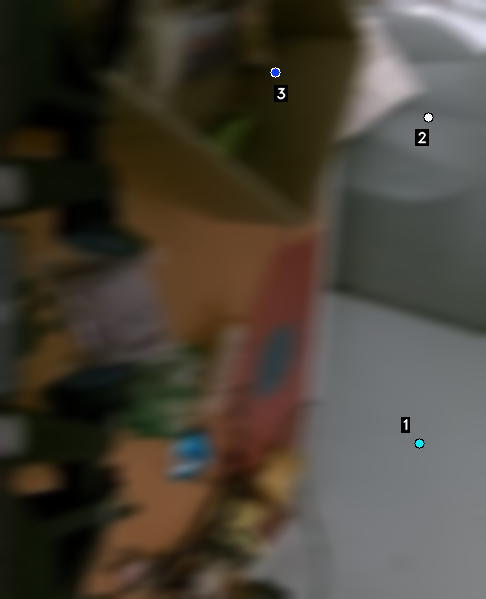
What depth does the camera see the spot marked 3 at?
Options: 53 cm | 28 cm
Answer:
28 cm
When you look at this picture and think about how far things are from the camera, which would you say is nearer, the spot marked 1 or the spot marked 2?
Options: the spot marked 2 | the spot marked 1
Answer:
the spot marked 2
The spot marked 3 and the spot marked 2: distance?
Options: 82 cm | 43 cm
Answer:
82 cm
